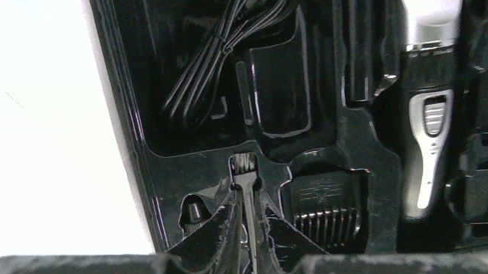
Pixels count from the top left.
1. For a vector drawn from the thin black brush at column 245, row 171 to the small black comb attachment at column 325, row 203 in image coordinates, does its horizontal component point right or left?
right
2. A list of the two items meant to run from right to left was accidentally written left to right. Which item heads that mistaken list, the silver-and-black clipper at column 431, row 105 or the small black comb attachment at column 325, row 203?
the small black comb attachment
3. If you cropped inward from the right edge of this photo, which would be cut off first, the silver-and-black clipper at column 431, row 105 or the thin black brush at column 245, row 171?
the silver-and-black clipper
